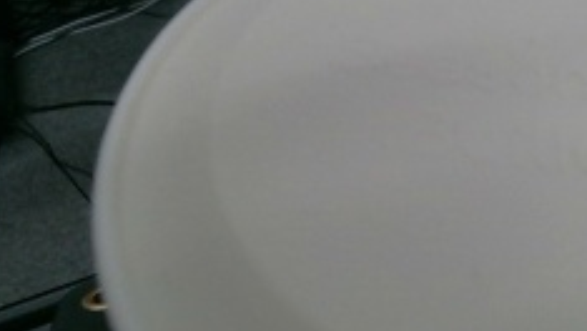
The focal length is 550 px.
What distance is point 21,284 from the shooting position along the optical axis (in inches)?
48.41

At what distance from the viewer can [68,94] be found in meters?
1.591

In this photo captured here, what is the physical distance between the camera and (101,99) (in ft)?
5.118

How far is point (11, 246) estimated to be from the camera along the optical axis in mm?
1293

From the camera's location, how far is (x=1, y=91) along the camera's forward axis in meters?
1.517

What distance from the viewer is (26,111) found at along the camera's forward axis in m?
1.567
